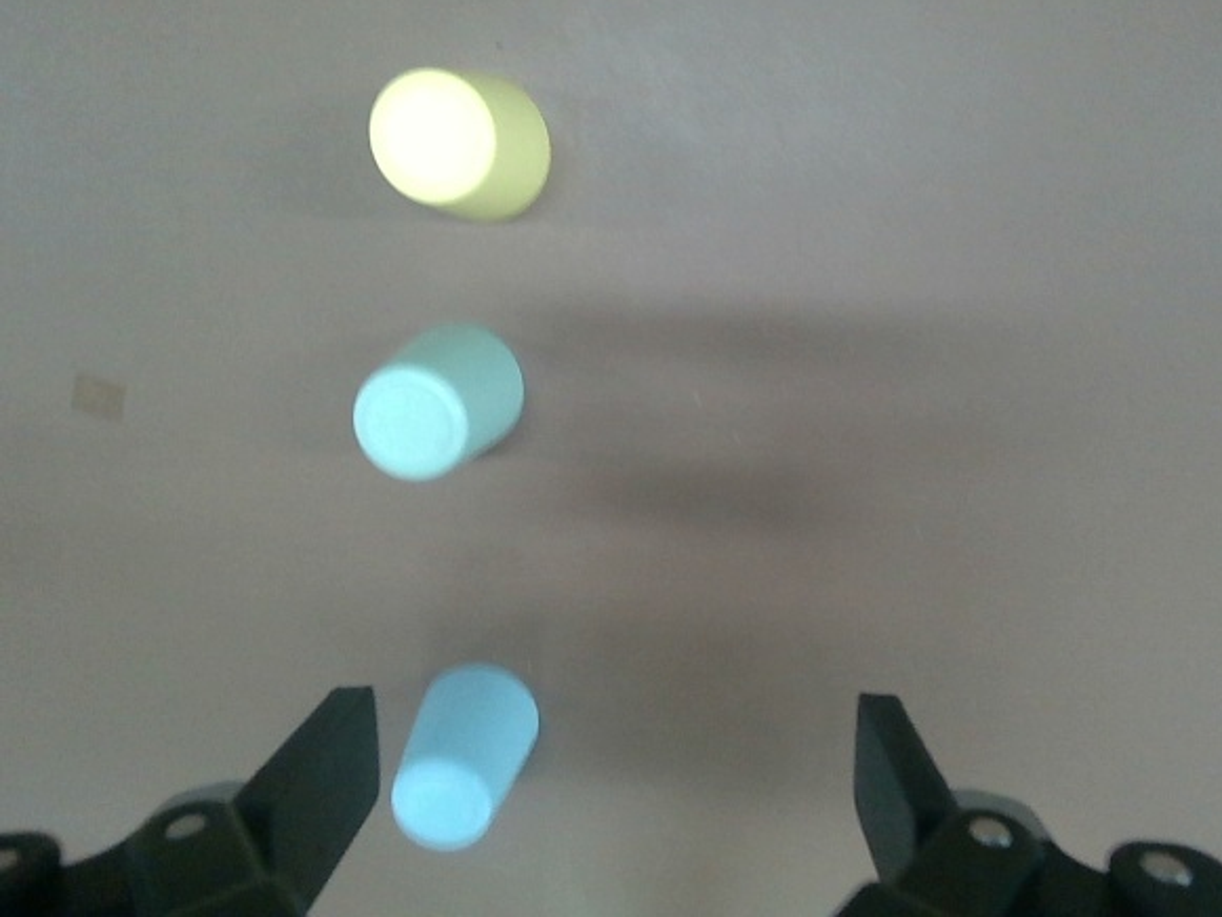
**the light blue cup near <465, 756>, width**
68 millimetres.

